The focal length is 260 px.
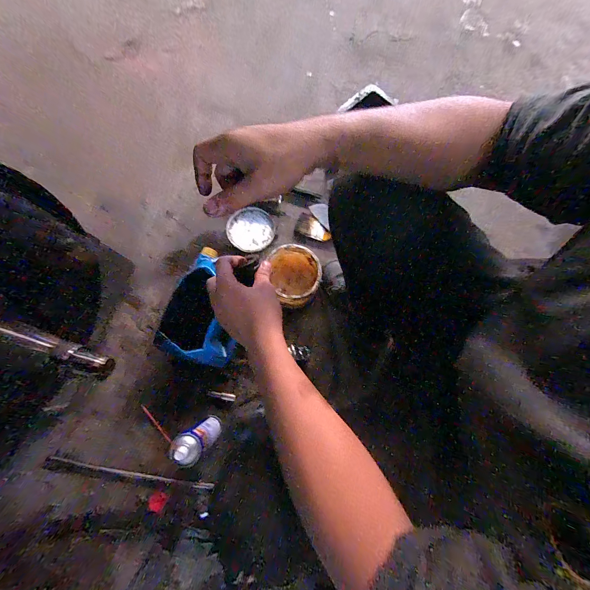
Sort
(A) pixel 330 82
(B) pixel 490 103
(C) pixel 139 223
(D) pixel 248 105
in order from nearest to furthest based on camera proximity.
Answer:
1. (B) pixel 490 103
2. (C) pixel 139 223
3. (A) pixel 330 82
4. (D) pixel 248 105

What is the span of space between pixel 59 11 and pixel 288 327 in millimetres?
1336

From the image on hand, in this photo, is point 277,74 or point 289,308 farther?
point 277,74

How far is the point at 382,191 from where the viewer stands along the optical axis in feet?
1.17

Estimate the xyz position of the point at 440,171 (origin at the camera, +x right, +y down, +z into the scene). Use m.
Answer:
(0.179, -0.151, 0.315)

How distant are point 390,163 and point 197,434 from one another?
614mm

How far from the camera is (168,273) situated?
803 mm

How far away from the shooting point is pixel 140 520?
0.37 metres

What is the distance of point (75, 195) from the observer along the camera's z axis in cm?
81.6

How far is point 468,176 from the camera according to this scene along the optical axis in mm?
304

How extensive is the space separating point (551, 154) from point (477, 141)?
0.233 ft

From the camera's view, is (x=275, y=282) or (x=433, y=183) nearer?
(x=433, y=183)

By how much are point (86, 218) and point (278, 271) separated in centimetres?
65.9

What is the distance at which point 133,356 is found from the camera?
2.420ft

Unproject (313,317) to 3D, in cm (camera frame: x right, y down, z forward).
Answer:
(5.6, 6.8, 76.2)

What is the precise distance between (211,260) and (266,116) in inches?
32.23

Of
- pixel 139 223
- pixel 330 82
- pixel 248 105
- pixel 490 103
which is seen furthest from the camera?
pixel 248 105

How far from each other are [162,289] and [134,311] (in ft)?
0.33

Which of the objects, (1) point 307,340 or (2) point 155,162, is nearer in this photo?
(1) point 307,340

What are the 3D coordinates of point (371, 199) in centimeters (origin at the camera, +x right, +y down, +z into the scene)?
(10.9, -13.7, 36.8)

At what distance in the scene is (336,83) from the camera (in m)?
1.02

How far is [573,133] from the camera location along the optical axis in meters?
0.22

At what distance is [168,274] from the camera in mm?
804
